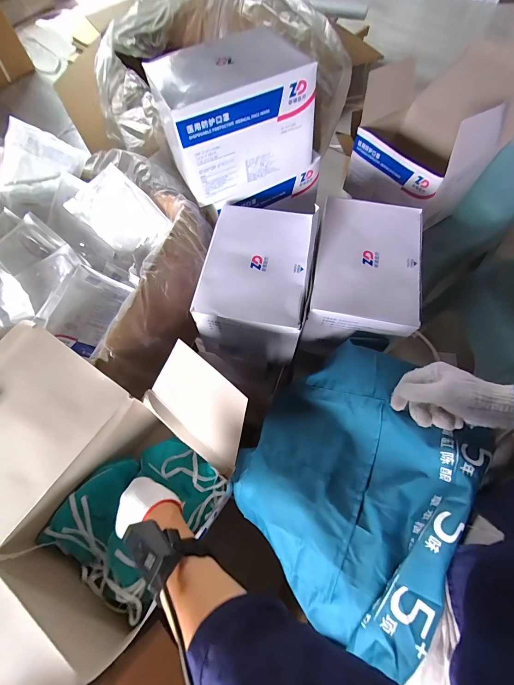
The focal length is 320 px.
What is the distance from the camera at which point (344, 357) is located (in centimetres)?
58.0

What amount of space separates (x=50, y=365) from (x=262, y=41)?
0.645m

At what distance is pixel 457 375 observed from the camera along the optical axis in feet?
1.447

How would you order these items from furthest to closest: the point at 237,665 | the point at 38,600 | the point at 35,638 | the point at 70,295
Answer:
the point at 70,295 → the point at 38,600 → the point at 35,638 → the point at 237,665

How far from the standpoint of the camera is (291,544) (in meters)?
0.436

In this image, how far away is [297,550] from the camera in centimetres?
43.1

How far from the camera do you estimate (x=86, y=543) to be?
1.673ft

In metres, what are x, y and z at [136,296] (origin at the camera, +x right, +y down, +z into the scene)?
(-0.204, -0.079, 0.544)

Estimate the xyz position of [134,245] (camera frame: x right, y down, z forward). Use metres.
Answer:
(-0.258, -0.204, 0.672)

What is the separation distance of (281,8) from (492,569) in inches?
51.37

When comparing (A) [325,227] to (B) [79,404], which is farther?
(A) [325,227]

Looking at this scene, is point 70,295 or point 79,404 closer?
point 79,404

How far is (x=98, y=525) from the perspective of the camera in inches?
20.52

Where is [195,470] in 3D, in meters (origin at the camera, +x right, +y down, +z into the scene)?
(-0.106, 0.221, 0.554)

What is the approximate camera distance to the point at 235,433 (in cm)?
44.9

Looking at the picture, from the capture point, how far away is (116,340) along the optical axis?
51.5cm

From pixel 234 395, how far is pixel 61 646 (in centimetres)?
35.3

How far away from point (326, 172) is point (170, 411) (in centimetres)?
150.3

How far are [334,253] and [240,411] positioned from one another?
362 millimetres

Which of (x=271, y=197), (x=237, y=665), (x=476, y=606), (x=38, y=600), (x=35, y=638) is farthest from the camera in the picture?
(x=271, y=197)

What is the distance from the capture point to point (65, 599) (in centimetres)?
44.4

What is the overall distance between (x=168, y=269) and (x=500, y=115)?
85.6 cm

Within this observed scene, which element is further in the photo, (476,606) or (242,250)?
(242,250)
